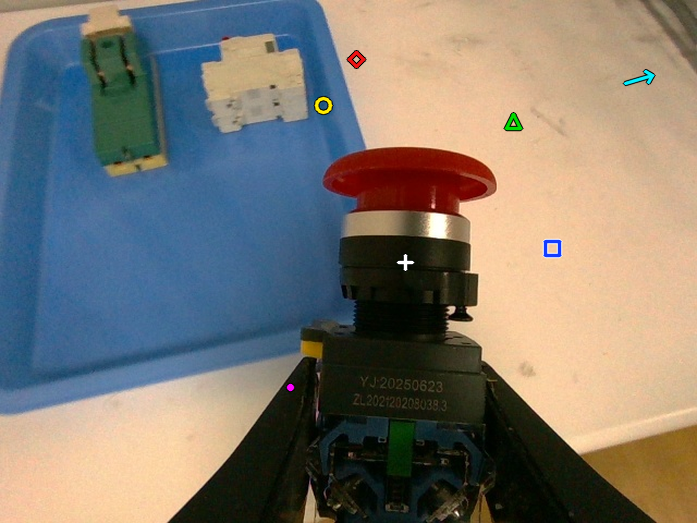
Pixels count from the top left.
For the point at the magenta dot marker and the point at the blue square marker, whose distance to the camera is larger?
the point at the blue square marker

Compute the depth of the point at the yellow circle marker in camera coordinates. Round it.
approx. 0.34 m

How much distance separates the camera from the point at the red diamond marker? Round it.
approx. 0.39 m

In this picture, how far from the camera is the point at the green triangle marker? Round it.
approx. 0.37 m

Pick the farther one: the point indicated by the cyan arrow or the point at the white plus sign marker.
the point indicated by the cyan arrow

